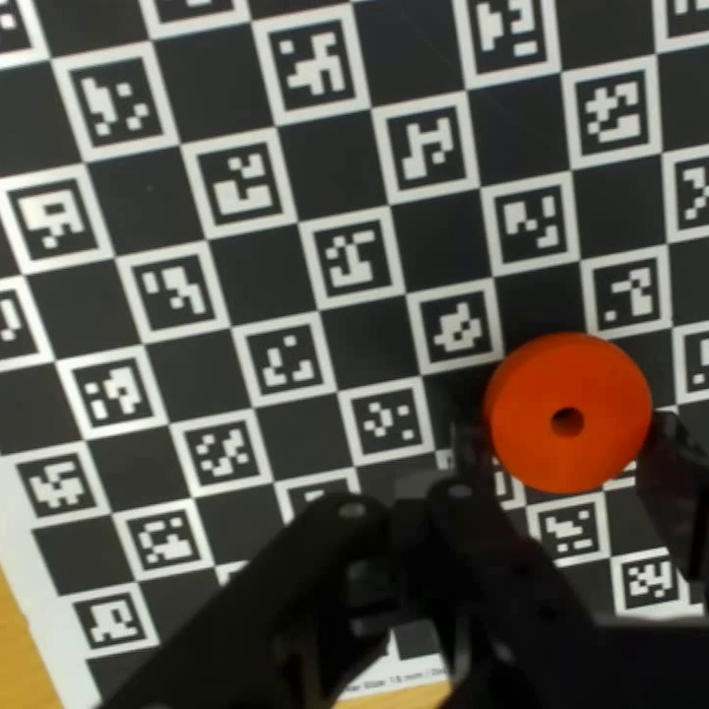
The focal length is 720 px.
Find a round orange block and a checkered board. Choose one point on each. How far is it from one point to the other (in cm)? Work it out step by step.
Round orange block: pixel (570, 392), depth ≈ 15.6 cm
Checkered board: pixel (228, 213), depth ≈ 15.4 cm
Difference across the image ≈ 8.3 cm
Depth difference = 15.6 - 15.4 = 0.2 cm
Distance = sqrt(difference across the image^2 + depth difference^2) = sqrt(8.3^2 + 0.2^2) = 8.3 cm
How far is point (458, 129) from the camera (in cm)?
15.1
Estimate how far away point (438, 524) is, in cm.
11.7
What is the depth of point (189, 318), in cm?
16.1
